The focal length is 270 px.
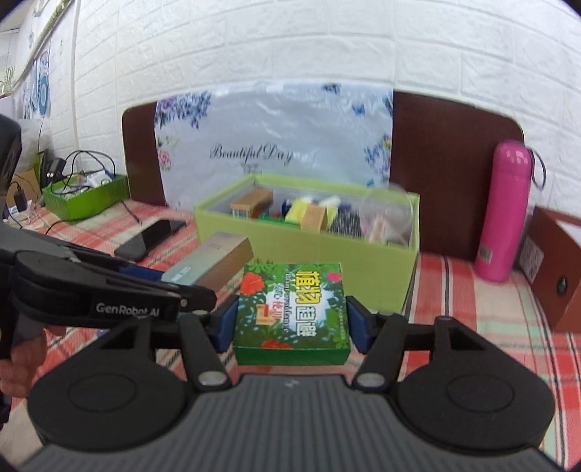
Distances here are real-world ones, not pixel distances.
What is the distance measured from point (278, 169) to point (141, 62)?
0.464 m

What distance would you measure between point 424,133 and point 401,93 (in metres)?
0.066

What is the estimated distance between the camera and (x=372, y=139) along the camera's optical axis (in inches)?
14.38

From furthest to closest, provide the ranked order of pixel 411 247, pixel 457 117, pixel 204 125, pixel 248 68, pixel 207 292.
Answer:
pixel 204 125 > pixel 248 68 > pixel 457 117 > pixel 411 247 > pixel 207 292

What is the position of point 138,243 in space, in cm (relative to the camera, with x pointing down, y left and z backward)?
(1.2, 26.5, -41.3)

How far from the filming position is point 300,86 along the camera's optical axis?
0.374m

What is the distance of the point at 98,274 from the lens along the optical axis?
0.326 ft

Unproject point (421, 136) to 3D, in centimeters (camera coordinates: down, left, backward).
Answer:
(-14.2, -18.4, -33.5)

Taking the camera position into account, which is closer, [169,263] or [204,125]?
[169,263]

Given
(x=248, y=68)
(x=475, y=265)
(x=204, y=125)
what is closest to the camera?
(x=475, y=265)

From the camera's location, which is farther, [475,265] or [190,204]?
[190,204]

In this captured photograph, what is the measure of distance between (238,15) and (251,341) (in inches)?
20.42

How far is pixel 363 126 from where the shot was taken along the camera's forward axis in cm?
36.2

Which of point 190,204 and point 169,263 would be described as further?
point 190,204

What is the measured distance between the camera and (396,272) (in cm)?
25.4

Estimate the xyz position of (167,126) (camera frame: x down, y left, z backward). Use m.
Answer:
(-0.232, 0.264, -0.493)

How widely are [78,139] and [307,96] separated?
2.879 feet

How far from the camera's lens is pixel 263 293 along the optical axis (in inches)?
5.34

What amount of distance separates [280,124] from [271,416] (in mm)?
424

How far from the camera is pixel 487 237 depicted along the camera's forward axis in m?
0.309

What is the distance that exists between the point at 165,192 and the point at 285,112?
348 millimetres

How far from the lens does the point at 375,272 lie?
263 millimetres

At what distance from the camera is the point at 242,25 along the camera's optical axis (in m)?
0.371
